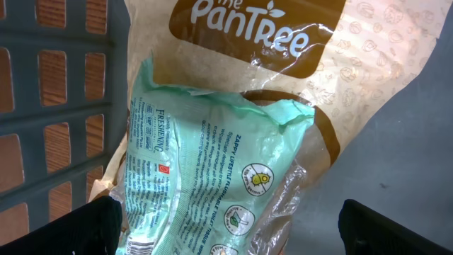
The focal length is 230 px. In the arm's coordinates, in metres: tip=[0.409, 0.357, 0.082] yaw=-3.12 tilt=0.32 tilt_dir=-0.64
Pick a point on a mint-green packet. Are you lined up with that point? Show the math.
Mint-green packet: pixel (211, 176)
Where the gripper would land: (224, 209)
Error right in the picture ≈ -0.006 m
Error up in the picture ≈ 0.014 m
Picture right, in the arm's axes = (cos(yaw), sin(yaw)) = (cos(-3.12), sin(-3.12)) = (-1.000, -0.022)
Picture up, in the arm's axes = (-sin(yaw), cos(yaw)) = (0.022, -1.000)
Move = error right × picture right + error up × picture up = -0.006 × (-1.000, -0.022) + 0.014 × (0.022, -1.000) = (0.006, -0.014) m
New position = tip + move = (0.409, 0.357) + (0.006, -0.014) = (0.415, 0.343) m
Distance to move = √(0.006² + (-0.014)²) = 0.015 m
Lined up (within 0.02 m)? 0.015 < 0.02, so yes
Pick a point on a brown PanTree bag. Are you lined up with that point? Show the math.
Brown PanTree bag: pixel (354, 84)
Where the gripper would land: (224, 209)
Error right in the picture ≈ 0.050 m
Error up in the picture ≈ 0.050 m
Picture right, in the arm's axes = (cos(yaw), sin(yaw)) = (cos(-3.12), sin(-3.12)) = (-1.000, -0.022)
Picture up, in the arm's axes = (-sin(yaw), cos(yaw)) = (0.022, -1.000)
Move = error right × picture right + error up × picture up = 0.050 × (-1.000, -0.022) + 0.050 × (0.022, -1.000) = (-0.049, -0.051) m
New position = tip + move = (0.409, 0.357) + (-0.049, -0.051) = (0.360, 0.306) m
Distance to move = √((-0.049)² + (-0.051)²) = 0.071 m
Lined up (within 0.02 m)? 0.071 ≥ 0.02, so no
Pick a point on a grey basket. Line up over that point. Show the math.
Grey basket: pixel (64, 112)
Where the gripper would land: (224, 209)
Error right in the picture ≈ -0.088 m
Error up in the picture ≈ 0.034 m
Picture right, in the arm's axes = (cos(yaw), sin(yaw)) = (cos(-3.12), sin(-3.12)) = (-1.000, -0.022)
Picture up, in the arm's axes = (-sin(yaw), cos(yaw)) = (0.022, -1.000)
Move = error right × picture right + error up × picture up = -0.088 × (-1.000, -0.022) + 0.034 × (0.022, -1.000) = (0.089, -0.032) m
New position = tip + move = (0.409, 0.357) + (0.089, -0.032) = (0.498, 0.325) m
Distance to move = √(0.089² + (-0.032)²) = 0.095 m
Lined up already (within 0.02 m)? 0.095 ≥ 0.02, so no
